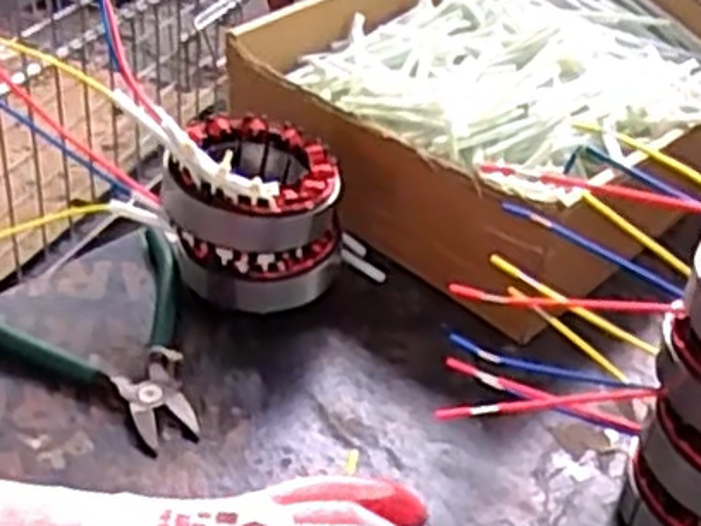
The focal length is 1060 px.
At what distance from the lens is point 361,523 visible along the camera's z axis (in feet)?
1.26

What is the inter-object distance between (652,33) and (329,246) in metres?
0.33

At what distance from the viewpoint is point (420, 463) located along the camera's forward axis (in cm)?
49.7

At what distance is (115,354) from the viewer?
0.54 meters

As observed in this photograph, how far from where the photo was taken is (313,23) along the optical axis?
663 millimetres

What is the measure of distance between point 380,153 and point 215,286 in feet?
0.36

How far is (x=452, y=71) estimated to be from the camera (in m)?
0.64

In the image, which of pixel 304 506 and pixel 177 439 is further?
pixel 177 439

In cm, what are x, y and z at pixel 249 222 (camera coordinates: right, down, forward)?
(-4.8, -1.9, 51.3)

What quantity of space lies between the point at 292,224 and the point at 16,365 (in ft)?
0.49

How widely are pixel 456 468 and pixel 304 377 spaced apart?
92mm

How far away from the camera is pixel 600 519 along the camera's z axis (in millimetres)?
476

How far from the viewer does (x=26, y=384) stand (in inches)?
20.46

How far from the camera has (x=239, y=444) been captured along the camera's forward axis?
1.642 feet

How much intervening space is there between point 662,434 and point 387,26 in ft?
1.16

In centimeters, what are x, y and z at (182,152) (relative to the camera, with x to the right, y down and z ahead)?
(-8.0, -5.4, 52.0)

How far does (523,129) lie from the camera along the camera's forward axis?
23.01 inches

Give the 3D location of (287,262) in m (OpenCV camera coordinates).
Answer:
(-0.031, 0.000, 0.541)
